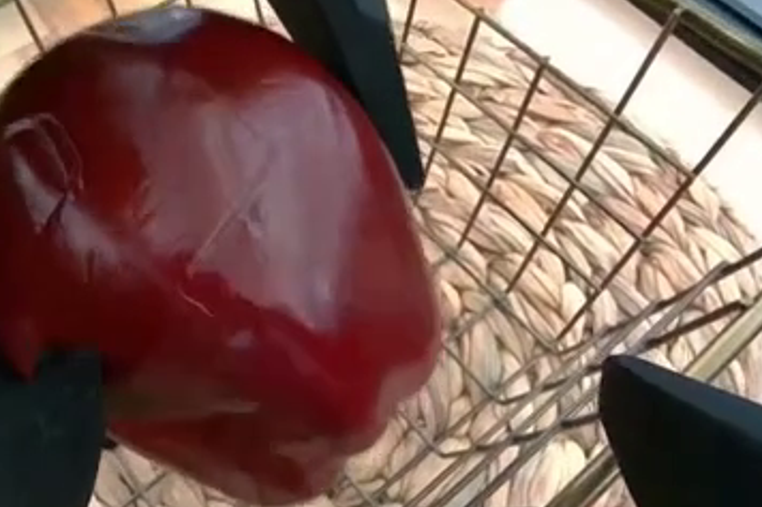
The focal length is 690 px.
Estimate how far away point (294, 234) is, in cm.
10.4
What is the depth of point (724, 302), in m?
0.25
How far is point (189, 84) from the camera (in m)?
0.10
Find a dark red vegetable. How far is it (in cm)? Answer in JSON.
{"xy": [191, 242], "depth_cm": 9.8}
